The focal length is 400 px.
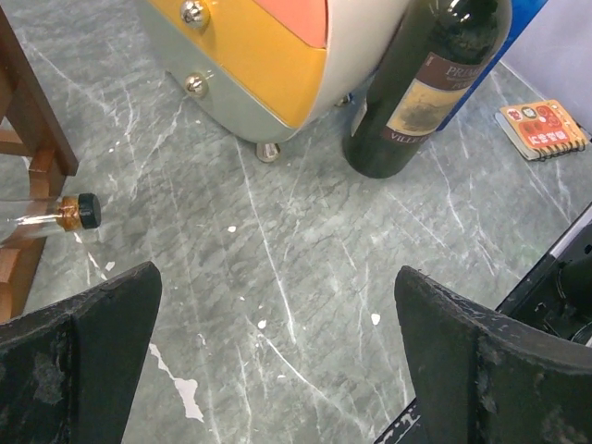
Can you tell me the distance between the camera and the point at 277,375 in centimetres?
33.5

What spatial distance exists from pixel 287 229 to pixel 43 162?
8.70 inches

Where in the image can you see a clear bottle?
(31, 221)

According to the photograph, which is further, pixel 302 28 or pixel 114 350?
pixel 302 28

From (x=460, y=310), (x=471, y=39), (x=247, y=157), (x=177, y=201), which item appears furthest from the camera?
(x=247, y=157)

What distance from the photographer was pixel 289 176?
424 mm

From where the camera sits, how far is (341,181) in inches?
17.11

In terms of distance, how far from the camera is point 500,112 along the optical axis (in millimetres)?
530

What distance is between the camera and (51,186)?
0.341 m

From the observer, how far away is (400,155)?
39.6 cm

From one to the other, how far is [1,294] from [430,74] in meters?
0.362

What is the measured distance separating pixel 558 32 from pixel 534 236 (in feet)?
1.046

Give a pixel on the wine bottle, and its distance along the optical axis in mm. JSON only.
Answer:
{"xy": [420, 83], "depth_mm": 315}

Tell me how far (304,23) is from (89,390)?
0.776 feet

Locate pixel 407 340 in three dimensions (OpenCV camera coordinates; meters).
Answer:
(0.038, 0.040, 0.134)

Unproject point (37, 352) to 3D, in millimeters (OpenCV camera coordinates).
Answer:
(-50, 26, 77)

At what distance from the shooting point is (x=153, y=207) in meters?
0.378

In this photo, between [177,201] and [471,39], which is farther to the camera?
[177,201]

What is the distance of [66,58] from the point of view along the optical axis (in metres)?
0.433
